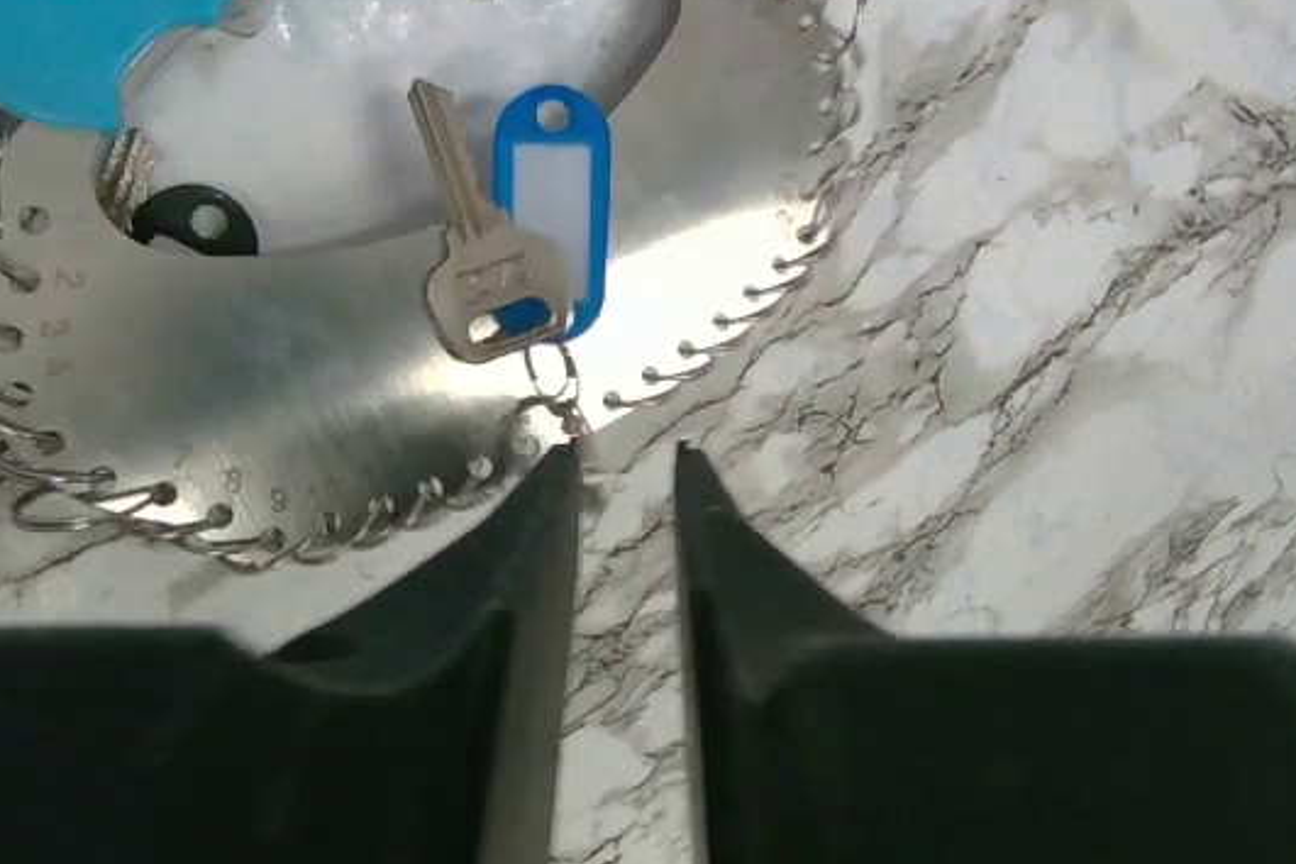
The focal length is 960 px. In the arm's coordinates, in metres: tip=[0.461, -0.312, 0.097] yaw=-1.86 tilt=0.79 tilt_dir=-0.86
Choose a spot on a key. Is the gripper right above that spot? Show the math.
Key: at (501, 264)
Spot straight below the gripper: (496, 376)
Offset right in the picture ≈ 0.001 m
Offset up in the picture ≈ 0.025 m
Picture right, in the arm's axes = (cos(yaw), sin(yaw)) = (cos(-1.86), sin(-1.86)) = (-0.285, -0.958)
Picture up, in the arm's axes = (-sin(yaw), cos(yaw)) = (0.958, -0.285)
Move = offset right × picture right + offset up × picture up = 0.001 × (-0.285, -0.958) + 0.025 × (0.958, -0.285) = (0.024, -0.008) m
Target = tip + move = (0.461, -0.312) + (0.024, -0.008) = (0.485, -0.320) m
Length of the move = √(0.024² + (-0.008)²) = 0.025 m
Lined up (within 0.02 m)? 0.025 ≥ 0.02, so no
